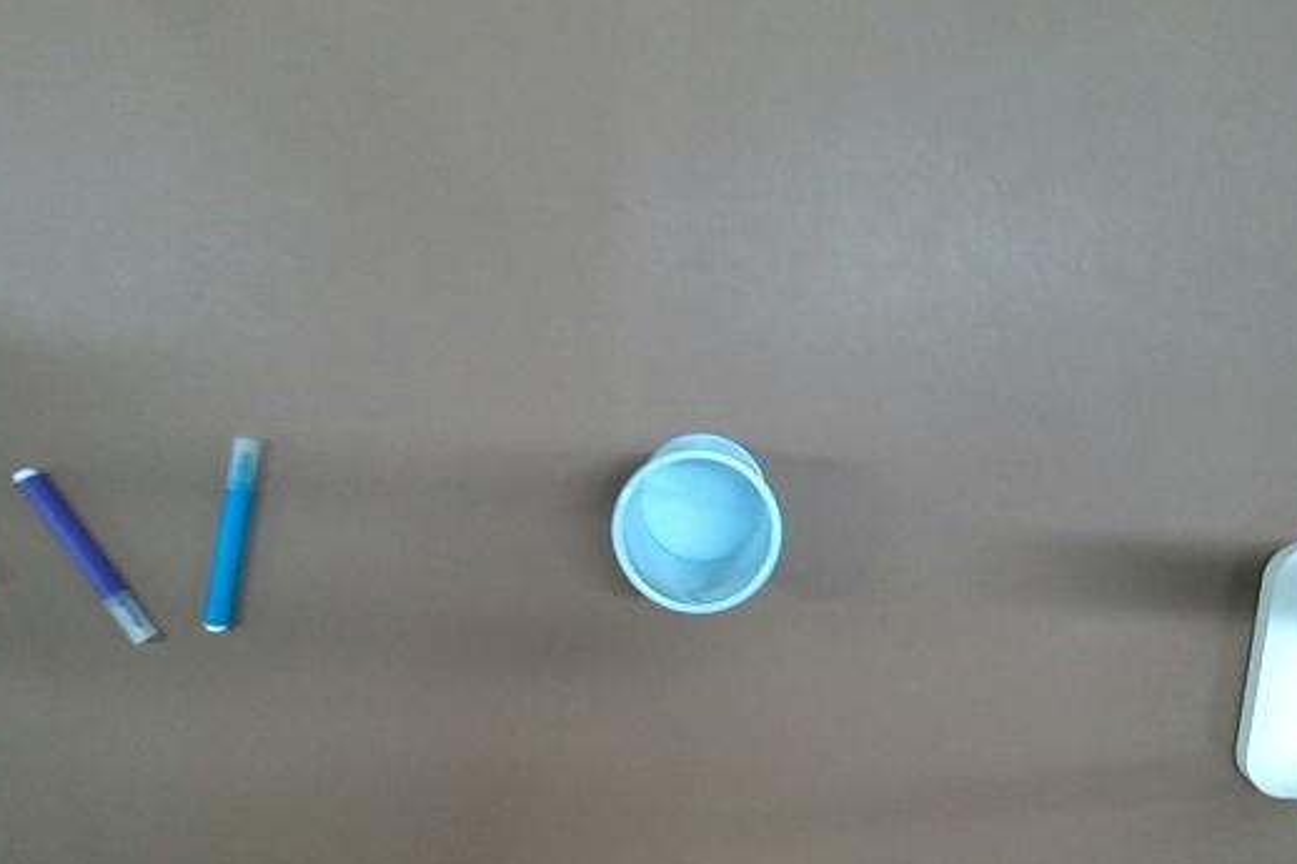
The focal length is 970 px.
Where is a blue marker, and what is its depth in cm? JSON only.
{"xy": [249, 449], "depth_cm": 61.9}
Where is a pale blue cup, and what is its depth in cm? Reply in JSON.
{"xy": [699, 512], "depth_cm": 60.6}
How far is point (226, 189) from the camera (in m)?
0.586
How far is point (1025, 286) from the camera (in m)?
0.574
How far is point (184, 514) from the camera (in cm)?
63.4
